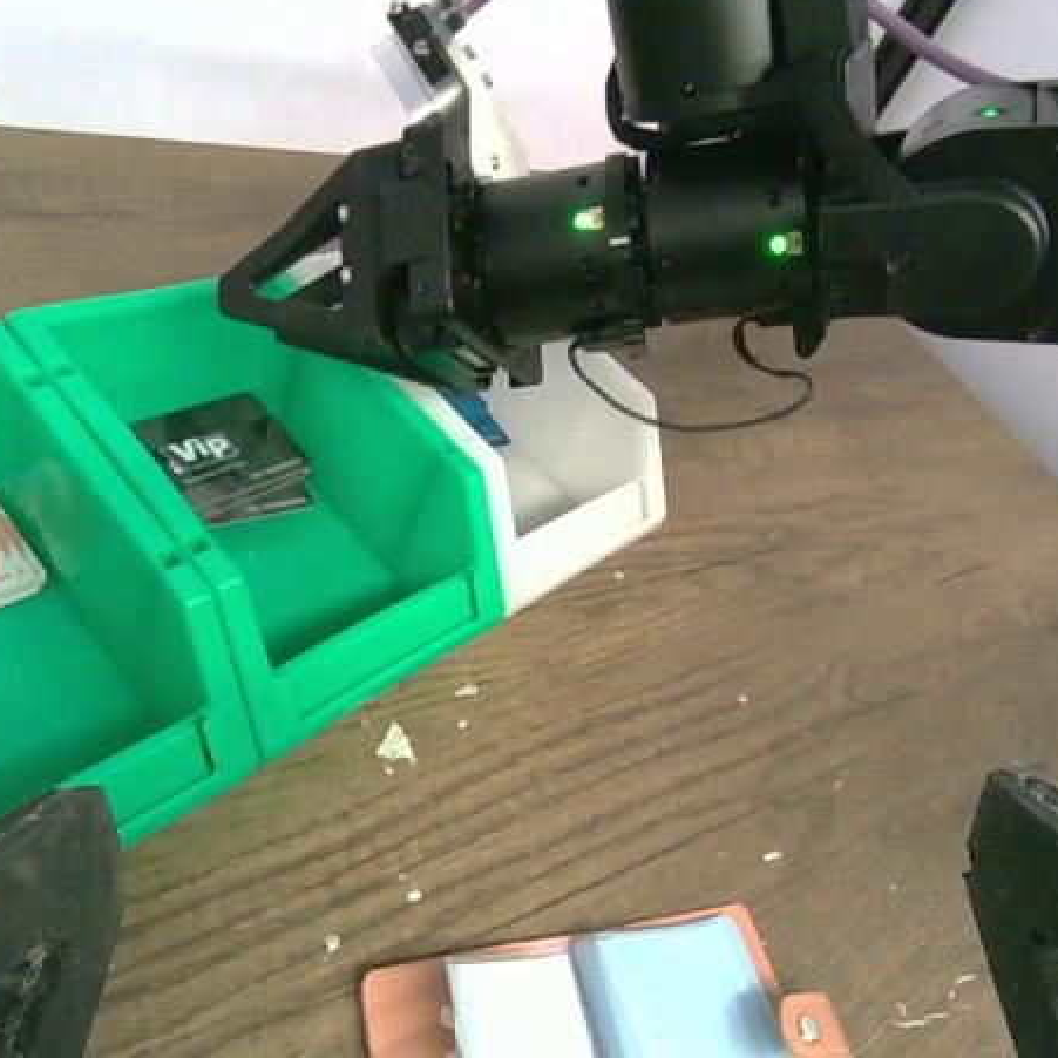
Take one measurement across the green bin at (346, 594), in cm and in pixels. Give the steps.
Actual size: about 18.2 cm
Opposite edges: (179, 287), (405, 674)
Apparent size = sqrt((405 - 179)^2 + (674 - 287)^2) = 448 px
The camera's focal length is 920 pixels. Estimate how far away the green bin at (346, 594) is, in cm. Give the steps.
Distance from the camera = focal length * actual size / apparent size = 920 * 18.2 / 448 = 37.4 cm
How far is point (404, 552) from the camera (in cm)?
40.0
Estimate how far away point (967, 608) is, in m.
0.566
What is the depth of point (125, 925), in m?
0.285
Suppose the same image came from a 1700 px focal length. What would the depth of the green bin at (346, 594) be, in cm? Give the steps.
Distance from the camera = focal length * actual size / apparent size = 1700 * 18.2 / 448 = 69.1 cm
